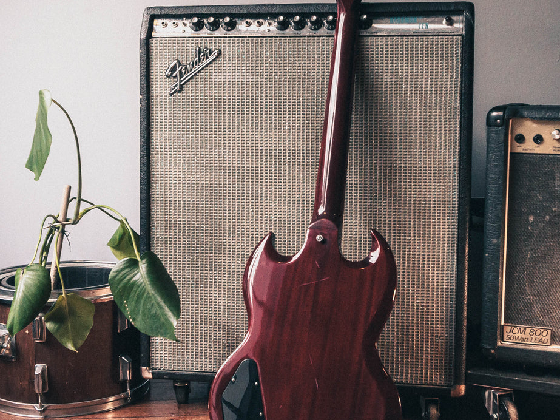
Q1. Roughly how long would you say the potted plant is?
a. 1.6 feet
b. 2.9 feet
c. 5.1 feet
d. 9.1 feet
A1. a.

Q2. Please tell me the depth of the amplifier control panel at pixel [303, 23] as seen from the camera.
a. 3.2 feet
b. 13.0 feet
c. 8.2 feet
d. 5.2 feet
A2. d.

Q3. Does a 0.5 feet opening suffice to grasp the potted plant across its width?
a. Yes
b. No
A3. b.

